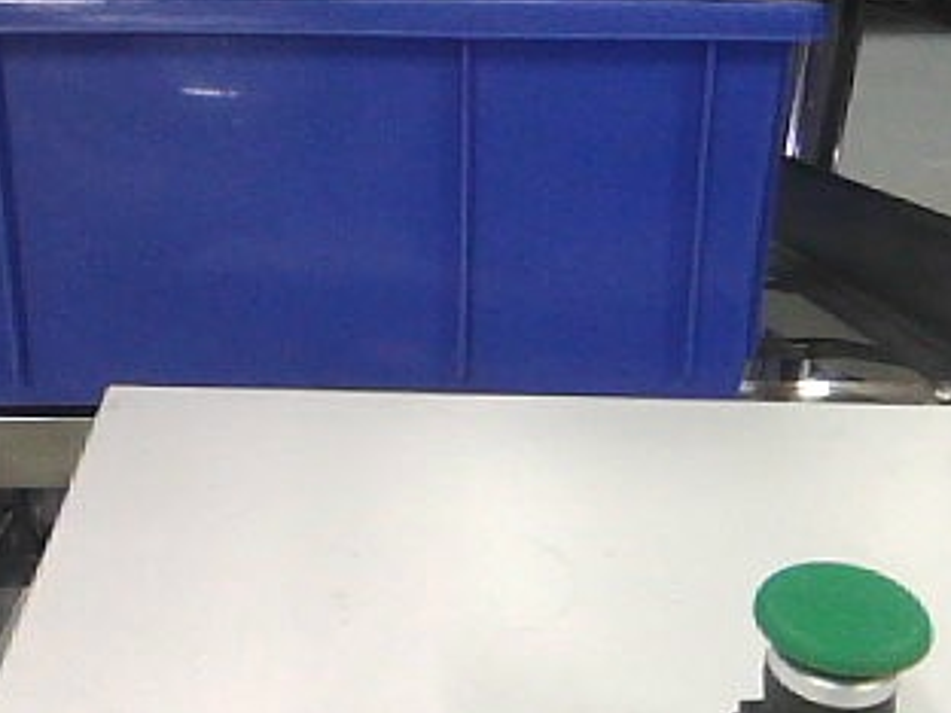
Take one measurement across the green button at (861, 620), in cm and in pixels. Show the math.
Actual span ≈ 3.6 cm
Endpoints: (757, 620), (928, 620)
Span in pixels = 928 - 757 = 171 px
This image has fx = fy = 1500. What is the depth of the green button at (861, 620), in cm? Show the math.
Distance from the camera = focal length * actual span / span in pixels = 1500 * 3.6 / 171 = 31.6 cm
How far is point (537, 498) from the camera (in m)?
0.496
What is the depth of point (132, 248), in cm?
61.3
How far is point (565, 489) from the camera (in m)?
0.501
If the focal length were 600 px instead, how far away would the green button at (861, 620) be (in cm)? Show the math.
Distance from the camera = focal length * actual span / span in pixels = 600 * 3.6 / 171 = 12.6 cm
